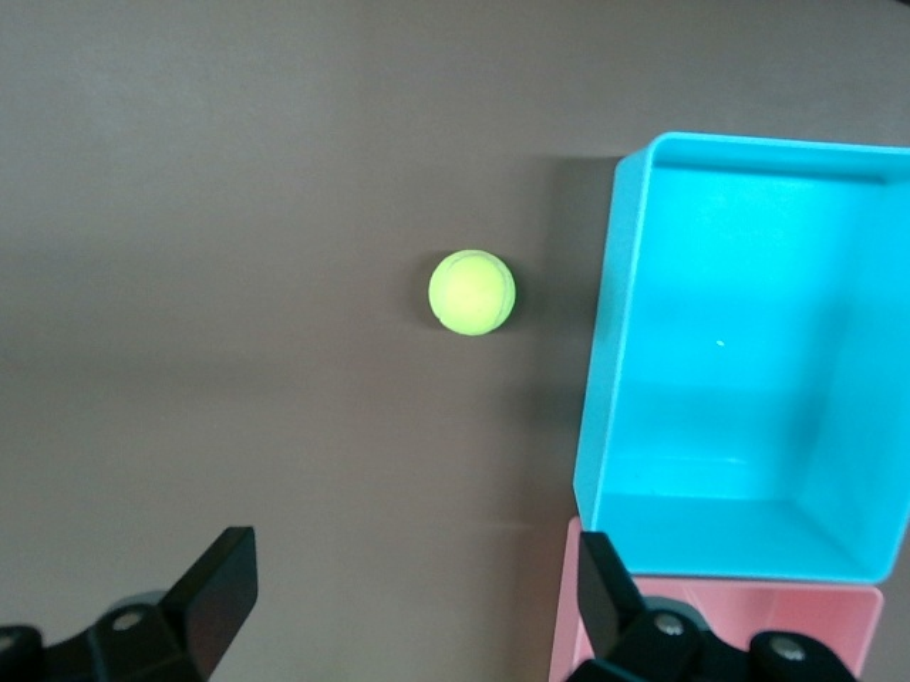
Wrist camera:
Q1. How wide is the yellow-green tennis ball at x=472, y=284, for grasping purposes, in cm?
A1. about 6.6 centimeters

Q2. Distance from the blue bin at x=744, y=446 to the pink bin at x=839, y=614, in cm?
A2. about 15.6 centimeters

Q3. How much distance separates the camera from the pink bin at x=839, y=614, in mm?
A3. about 467 millimeters

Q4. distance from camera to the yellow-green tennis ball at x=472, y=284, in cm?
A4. about 39.5 centimeters

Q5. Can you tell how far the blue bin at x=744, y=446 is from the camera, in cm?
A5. about 50.2 centimeters

